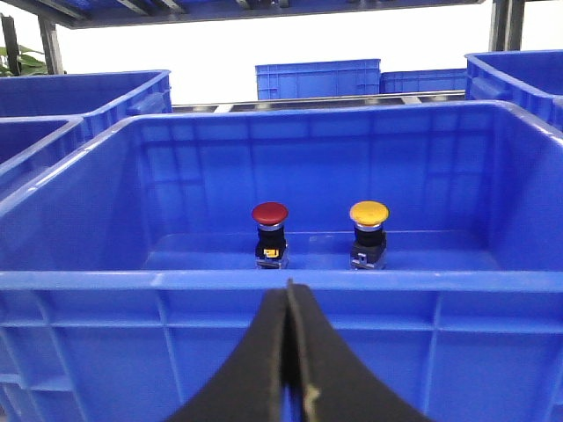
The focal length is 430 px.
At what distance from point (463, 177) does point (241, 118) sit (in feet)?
0.87

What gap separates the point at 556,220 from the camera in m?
0.36

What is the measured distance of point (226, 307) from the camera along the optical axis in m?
0.22

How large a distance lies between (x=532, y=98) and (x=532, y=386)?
1.282ft

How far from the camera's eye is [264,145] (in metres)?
0.51

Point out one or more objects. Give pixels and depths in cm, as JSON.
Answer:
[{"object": "yellow button", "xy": [369, 214], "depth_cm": 44.1}, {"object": "red button", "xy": [269, 214], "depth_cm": 45.5}]

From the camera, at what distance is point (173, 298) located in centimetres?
21.5

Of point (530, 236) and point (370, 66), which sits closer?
point (530, 236)

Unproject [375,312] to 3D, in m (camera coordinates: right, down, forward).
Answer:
(0.047, 0.054, 0.210)

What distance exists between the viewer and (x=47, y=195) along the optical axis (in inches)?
13.52

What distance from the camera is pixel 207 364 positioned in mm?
236

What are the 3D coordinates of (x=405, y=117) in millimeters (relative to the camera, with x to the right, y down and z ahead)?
(139, -92, 479)

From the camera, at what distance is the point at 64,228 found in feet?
1.19

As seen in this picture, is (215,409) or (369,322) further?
(369,322)

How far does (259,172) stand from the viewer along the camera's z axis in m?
0.52

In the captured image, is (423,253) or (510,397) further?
(423,253)

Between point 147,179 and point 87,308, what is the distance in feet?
1.05

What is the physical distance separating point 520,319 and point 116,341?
7.95 inches
